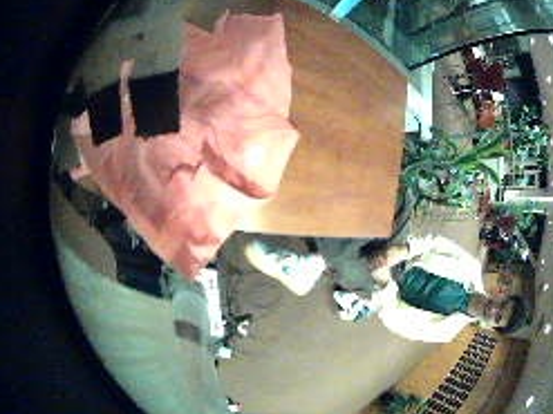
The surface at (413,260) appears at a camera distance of 63cm.
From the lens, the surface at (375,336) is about 149cm away.
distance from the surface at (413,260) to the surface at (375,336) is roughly 159cm
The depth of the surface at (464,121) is 167cm.
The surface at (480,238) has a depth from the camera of 232cm.
